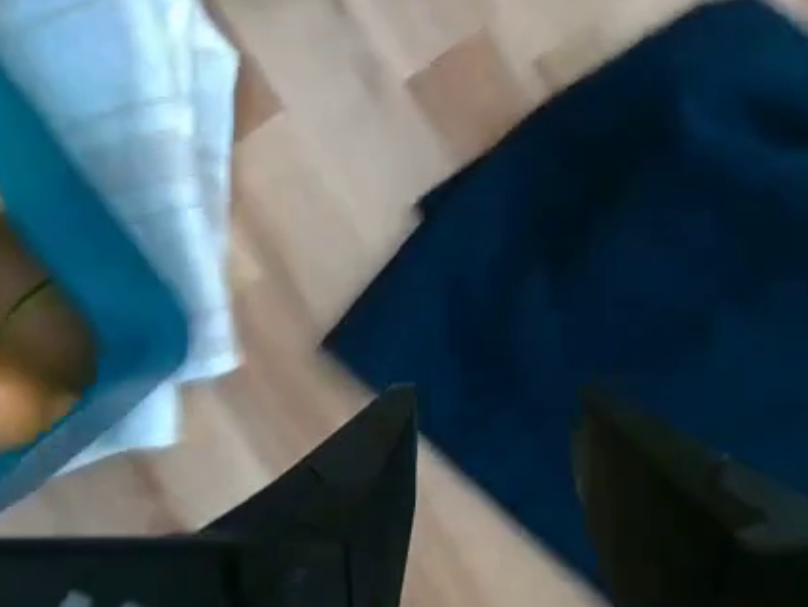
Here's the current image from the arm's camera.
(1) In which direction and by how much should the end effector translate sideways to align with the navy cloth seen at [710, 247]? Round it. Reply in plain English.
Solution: 8 cm right, more or less.
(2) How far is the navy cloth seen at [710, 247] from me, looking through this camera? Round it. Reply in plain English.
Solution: I'd estimate 20 cm.
